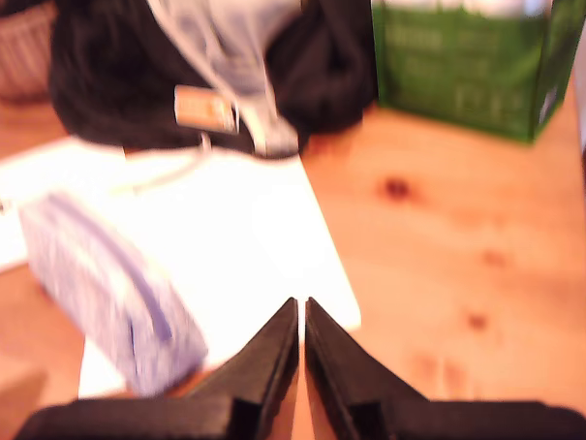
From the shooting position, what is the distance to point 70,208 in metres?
0.328

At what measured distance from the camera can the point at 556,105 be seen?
451 millimetres

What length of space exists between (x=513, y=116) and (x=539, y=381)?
25.7 cm

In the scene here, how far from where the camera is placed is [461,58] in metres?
0.415

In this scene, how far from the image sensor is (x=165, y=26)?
0.543 meters

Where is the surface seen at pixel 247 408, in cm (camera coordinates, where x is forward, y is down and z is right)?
(6.4, 2.7, -0.7)

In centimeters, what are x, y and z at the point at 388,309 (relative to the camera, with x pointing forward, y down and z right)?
(32.5, 6.6, 7.1)

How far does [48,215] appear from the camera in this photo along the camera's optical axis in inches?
12.75

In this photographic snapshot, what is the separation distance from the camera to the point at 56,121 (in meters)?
0.629

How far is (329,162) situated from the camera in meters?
0.466

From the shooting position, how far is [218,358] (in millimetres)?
318

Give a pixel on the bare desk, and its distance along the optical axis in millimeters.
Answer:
(433, 255), 355 millimeters

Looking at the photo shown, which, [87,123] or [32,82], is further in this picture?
[32,82]

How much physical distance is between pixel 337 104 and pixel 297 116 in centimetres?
4.7

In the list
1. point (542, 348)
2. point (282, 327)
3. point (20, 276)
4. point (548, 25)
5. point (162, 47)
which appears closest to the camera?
point (282, 327)

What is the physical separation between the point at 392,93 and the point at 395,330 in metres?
0.291

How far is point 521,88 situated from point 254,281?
297 mm

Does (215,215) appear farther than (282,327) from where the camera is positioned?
Yes
